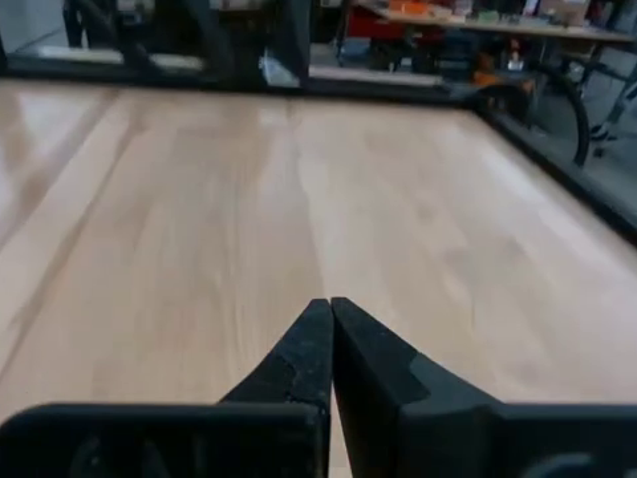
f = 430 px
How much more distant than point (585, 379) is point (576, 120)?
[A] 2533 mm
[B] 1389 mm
[A] 2533 mm
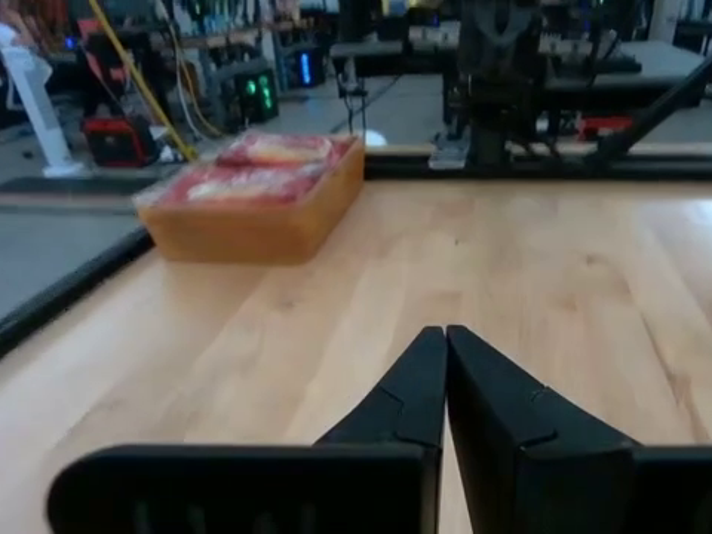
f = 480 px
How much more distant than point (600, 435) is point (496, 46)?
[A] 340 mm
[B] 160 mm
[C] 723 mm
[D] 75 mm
[A] 340 mm
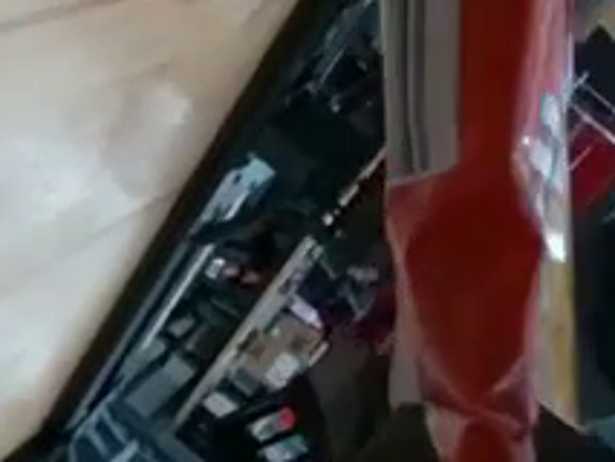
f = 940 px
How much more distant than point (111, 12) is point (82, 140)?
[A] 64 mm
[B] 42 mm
[A] 64 mm
